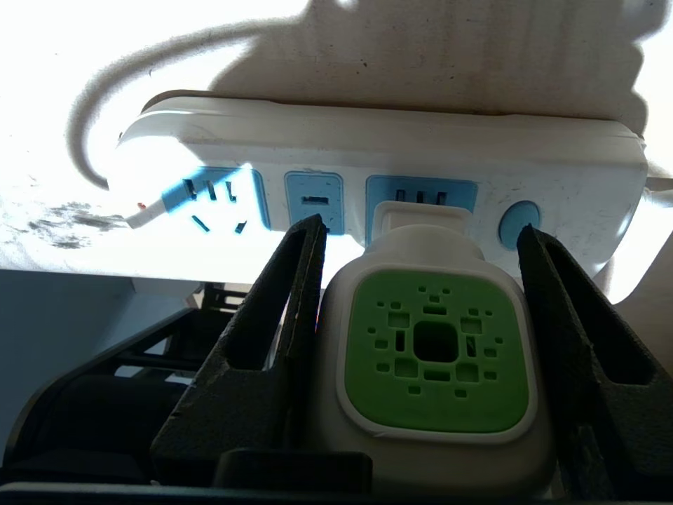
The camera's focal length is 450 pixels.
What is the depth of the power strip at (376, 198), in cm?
15.1
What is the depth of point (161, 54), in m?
0.142
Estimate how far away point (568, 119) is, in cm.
15.0
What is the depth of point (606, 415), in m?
0.069
